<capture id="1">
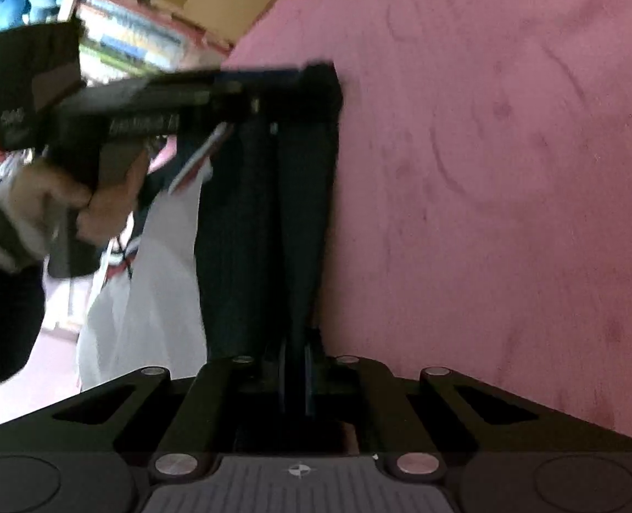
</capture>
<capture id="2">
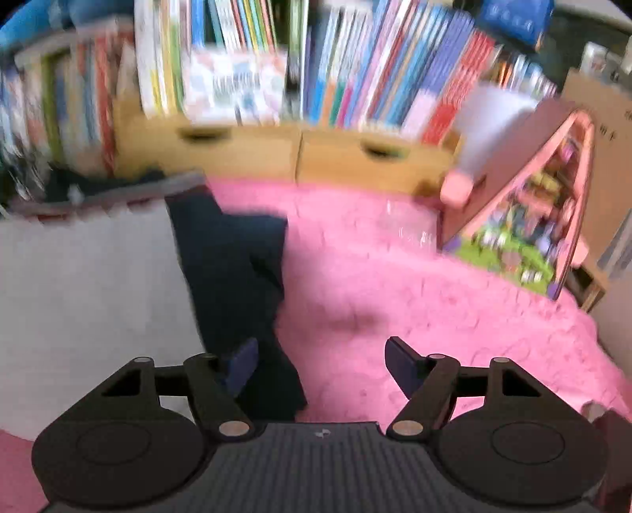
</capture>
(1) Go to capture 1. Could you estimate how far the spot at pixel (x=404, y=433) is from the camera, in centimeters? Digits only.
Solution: 6.5
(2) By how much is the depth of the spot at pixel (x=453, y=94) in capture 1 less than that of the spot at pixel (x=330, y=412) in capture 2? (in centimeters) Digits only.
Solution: 3.1
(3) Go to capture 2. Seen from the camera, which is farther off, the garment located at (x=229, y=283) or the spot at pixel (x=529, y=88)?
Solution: spot at pixel (x=529, y=88)
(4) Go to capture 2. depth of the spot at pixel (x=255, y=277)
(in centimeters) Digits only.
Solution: 21.5
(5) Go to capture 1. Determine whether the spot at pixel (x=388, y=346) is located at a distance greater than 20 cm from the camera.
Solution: no
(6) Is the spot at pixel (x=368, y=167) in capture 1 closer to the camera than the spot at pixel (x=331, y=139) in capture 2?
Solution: yes
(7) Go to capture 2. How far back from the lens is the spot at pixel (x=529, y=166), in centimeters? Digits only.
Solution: 24.4
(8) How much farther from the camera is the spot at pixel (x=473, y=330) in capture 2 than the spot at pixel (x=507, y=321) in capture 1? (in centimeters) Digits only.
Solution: 14.5
